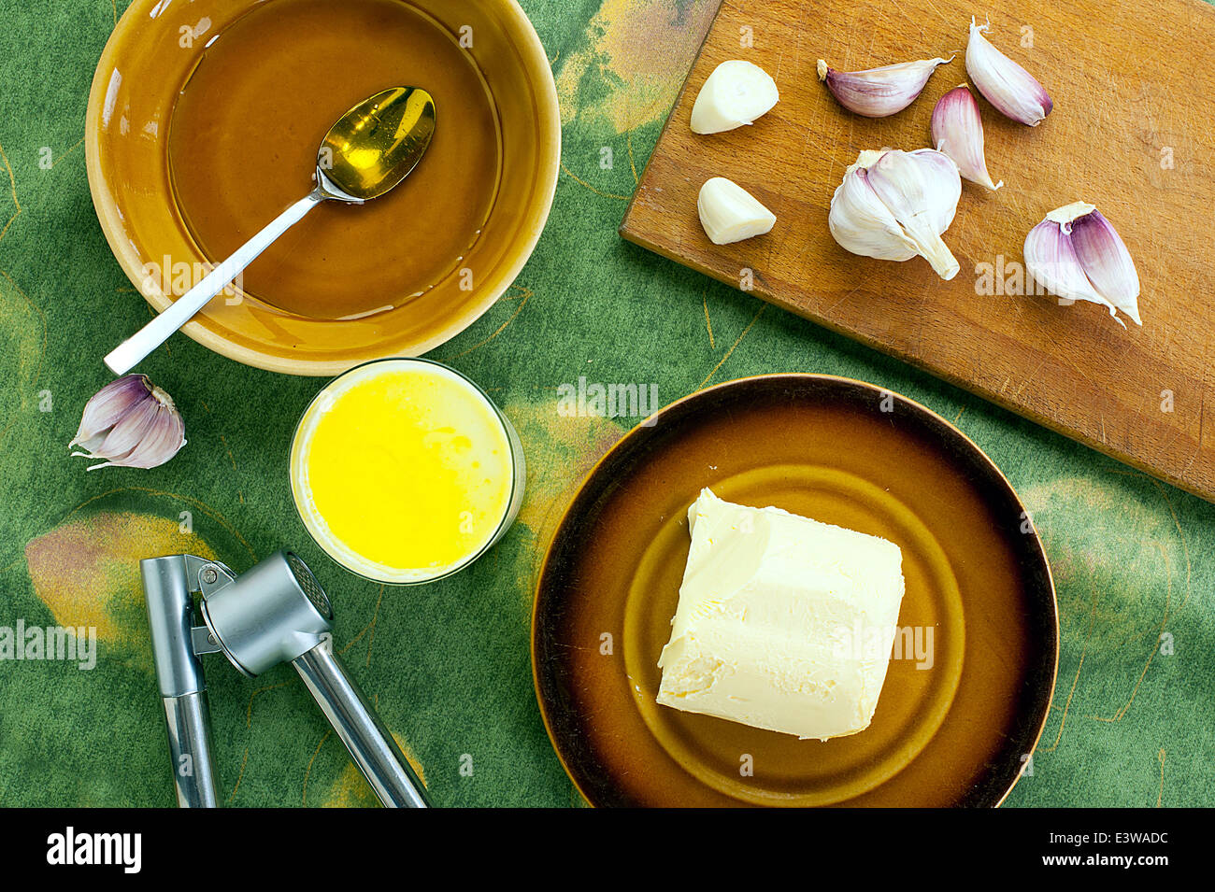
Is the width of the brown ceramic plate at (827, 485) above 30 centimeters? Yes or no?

no

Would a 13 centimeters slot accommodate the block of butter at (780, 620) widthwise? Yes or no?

yes

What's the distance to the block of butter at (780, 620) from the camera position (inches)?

14.5 inches.

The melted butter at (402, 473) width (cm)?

It's about 7.6 centimeters across.

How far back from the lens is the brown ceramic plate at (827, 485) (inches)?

I'd estimate 15.7 inches.

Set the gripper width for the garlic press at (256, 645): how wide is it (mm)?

Probably around 89 millimeters.

